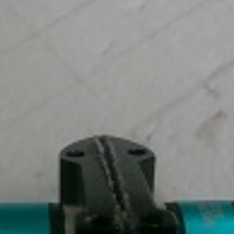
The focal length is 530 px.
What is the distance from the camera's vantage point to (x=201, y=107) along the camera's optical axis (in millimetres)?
133

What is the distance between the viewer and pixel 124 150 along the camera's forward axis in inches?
3.72

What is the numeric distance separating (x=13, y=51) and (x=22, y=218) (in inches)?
2.65

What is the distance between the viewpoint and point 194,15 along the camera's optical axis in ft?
0.492

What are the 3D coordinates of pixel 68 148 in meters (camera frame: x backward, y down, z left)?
(-0.095, 0.006, 0.009)

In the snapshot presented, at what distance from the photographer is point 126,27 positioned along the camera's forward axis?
0.479 ft

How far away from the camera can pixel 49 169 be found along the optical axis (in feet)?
0.393

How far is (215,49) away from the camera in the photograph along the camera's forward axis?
144mm

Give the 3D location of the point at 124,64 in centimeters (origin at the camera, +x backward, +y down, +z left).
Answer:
(-13.9, -1.3, -0.1)

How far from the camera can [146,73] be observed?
0.138 m

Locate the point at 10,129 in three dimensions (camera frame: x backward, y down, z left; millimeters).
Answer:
(-125, 3, 26)

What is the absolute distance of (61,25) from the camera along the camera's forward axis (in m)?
0.145

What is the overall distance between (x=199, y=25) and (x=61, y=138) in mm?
51

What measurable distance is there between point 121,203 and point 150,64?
0.066 m

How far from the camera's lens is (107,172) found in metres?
0.088
